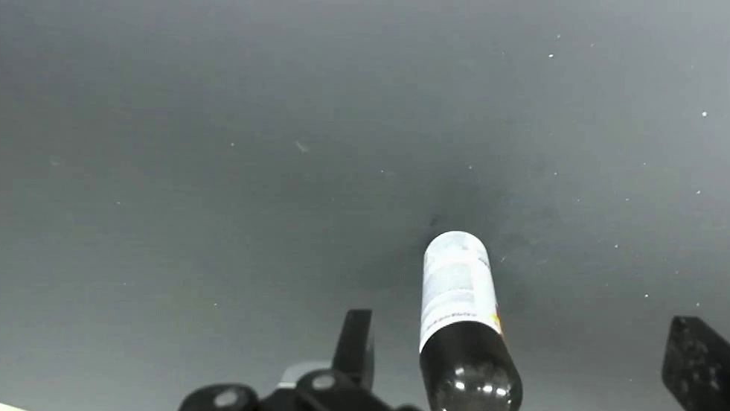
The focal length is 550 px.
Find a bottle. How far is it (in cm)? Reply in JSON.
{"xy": [472, 377], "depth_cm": 29.2}
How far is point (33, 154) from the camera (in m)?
0.426
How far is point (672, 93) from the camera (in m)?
0.392
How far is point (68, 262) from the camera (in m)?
0.470
